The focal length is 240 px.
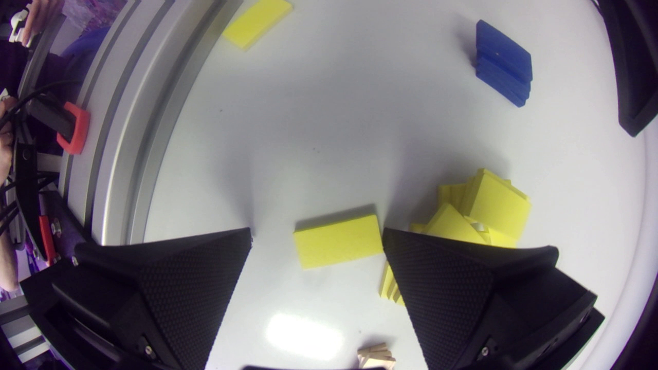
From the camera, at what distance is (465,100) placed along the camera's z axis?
0.115 m

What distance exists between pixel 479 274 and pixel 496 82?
123 millimetres

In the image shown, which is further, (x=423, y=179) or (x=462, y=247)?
(x=423, y=179)

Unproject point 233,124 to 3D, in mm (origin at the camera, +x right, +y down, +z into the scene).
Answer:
(-47, -27, 120)

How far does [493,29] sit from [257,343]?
9.32 inches

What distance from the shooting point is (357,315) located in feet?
0.379

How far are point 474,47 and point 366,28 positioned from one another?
76mm

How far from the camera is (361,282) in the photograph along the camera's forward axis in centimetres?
11.6

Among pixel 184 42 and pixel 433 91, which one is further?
pixel 433 91

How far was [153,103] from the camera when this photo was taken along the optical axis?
0.311 ft

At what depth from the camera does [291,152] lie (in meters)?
0.119

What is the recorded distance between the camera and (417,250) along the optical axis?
7.8 centimetres

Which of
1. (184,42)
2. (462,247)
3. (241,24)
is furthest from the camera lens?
(241,24)

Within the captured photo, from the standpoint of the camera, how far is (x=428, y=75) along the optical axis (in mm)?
117

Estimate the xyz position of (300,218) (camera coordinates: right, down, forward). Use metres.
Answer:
(-0.010, 0.023, 0.118)

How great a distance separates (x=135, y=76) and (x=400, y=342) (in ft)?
0.697

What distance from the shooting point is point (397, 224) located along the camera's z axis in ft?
0.380

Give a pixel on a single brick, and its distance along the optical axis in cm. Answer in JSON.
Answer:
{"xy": [338, 241], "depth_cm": 11.2}
